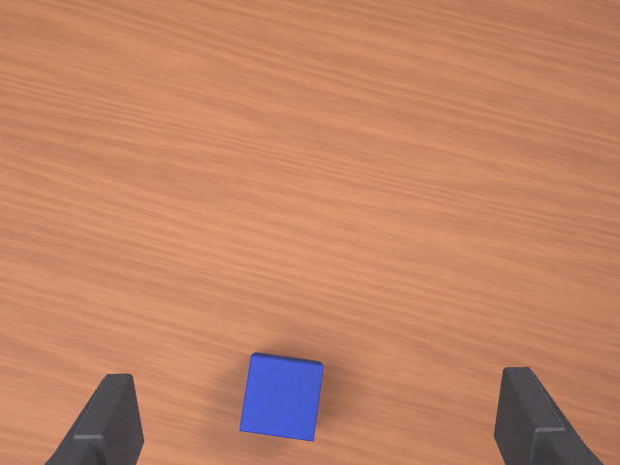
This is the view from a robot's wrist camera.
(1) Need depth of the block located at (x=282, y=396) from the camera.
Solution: 23.1 cm
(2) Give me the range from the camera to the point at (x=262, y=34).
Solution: 29.1 cm
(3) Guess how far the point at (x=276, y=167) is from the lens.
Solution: 27.9 cm
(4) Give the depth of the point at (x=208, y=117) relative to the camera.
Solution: 28.2 cm
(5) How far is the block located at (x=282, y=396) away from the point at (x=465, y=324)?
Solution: 9.8 cm
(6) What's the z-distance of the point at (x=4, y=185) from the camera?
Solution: 27.2 cm
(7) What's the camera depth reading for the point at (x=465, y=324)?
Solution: 27.0 cm
